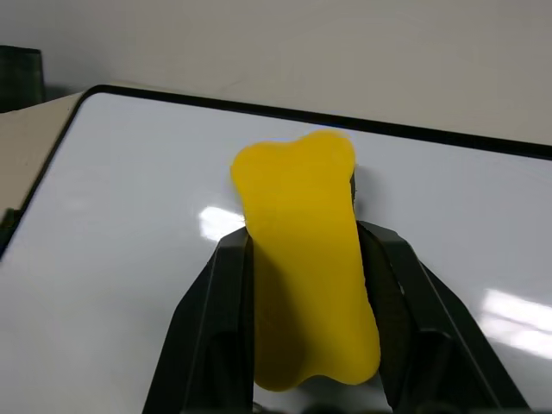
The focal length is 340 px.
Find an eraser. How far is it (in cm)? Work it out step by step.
Location: (304, 259)
Endpoints: (291, 141), (319, 375)
Size in the image = √((319 - 291)² + (375 - 141)²) = 236 px
Physical size ≈ 6.3 cm
Distance from the camera = focal length · physical size / size in the image = 340 · 6.3 / 236 = 9.1 cm
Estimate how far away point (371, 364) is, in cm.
8.0
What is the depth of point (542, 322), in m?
0.092
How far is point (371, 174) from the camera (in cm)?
11.2
